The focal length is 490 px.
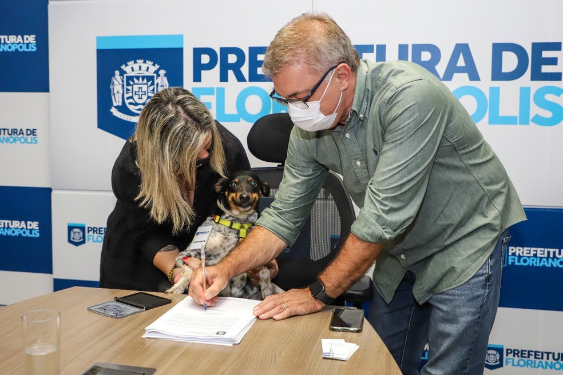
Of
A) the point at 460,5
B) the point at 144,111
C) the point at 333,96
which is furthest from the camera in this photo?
the point at 460,5

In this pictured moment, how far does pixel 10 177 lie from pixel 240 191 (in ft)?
6.76

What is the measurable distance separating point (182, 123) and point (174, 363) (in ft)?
3.81

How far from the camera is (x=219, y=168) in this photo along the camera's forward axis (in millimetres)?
2264

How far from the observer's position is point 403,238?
1691mm

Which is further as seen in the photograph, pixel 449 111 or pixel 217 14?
pixel 217 14

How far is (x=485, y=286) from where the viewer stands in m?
1.59

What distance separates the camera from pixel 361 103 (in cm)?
162

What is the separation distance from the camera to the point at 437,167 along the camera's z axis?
1590 mm

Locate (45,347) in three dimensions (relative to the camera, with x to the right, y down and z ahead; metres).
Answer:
(-0.47, 0.32, 0.98)

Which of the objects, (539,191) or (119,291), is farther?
(539,191)

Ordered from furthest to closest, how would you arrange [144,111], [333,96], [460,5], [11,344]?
[460,5] → [144,111] → [333,96] → [11,344]

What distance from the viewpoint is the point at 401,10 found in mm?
2750

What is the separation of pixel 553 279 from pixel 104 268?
2417mm

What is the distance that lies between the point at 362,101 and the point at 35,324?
3.73 feet

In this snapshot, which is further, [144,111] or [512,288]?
[512,288]

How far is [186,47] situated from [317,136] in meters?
1.54

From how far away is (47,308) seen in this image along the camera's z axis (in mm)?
1569

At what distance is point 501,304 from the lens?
2.83 metres

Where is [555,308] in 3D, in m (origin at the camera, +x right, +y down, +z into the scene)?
(1.53, 0.68, 2.76)

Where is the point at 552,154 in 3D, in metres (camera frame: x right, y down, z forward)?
(1.48, -0.18, 2.69)

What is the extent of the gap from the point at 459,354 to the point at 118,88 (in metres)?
2.53

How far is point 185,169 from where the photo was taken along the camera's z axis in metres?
2.19
